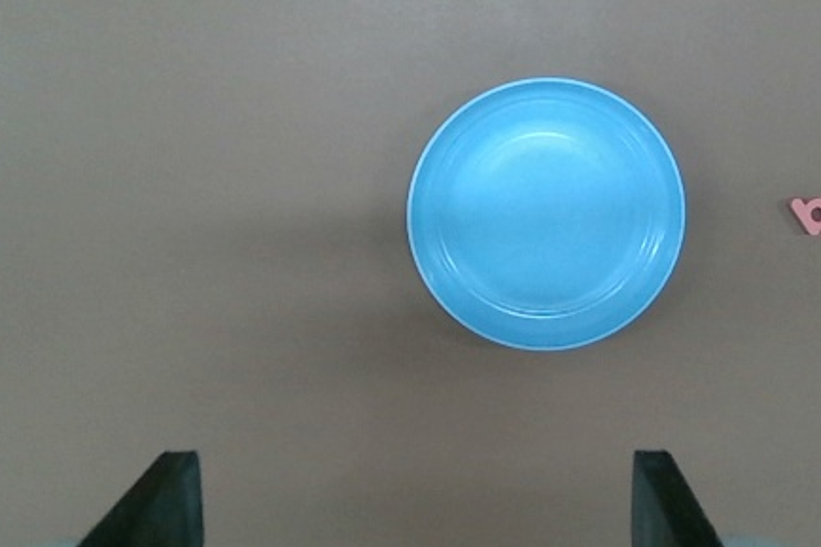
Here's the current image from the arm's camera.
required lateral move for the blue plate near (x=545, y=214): Right.
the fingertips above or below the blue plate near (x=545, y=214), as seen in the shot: Below.
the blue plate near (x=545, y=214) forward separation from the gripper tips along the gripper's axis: 15.0 inches.
